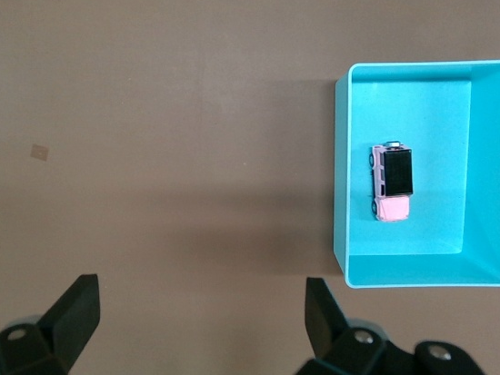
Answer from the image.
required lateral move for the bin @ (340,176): right
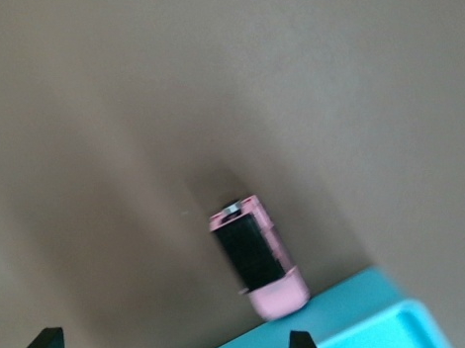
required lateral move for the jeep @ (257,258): right
